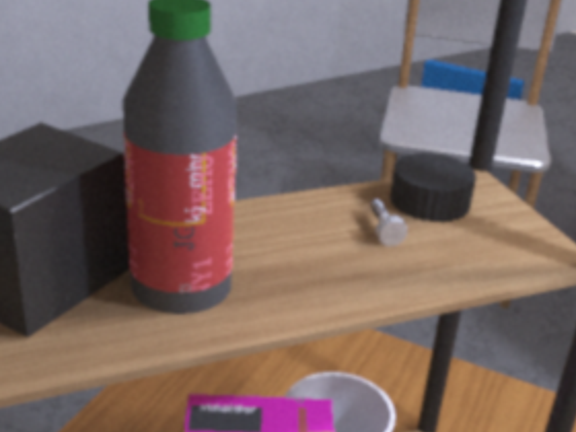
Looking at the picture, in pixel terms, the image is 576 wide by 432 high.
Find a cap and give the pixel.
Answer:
[433, 188]

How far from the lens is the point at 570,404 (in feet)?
1.902

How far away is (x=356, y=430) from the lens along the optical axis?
69.7cm

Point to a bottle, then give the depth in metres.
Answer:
[180,163], 0.421 metres

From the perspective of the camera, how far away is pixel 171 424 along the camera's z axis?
0.786 m

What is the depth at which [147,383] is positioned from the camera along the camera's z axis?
32.78 inches

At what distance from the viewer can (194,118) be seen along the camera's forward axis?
411mm

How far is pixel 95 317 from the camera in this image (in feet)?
1.514
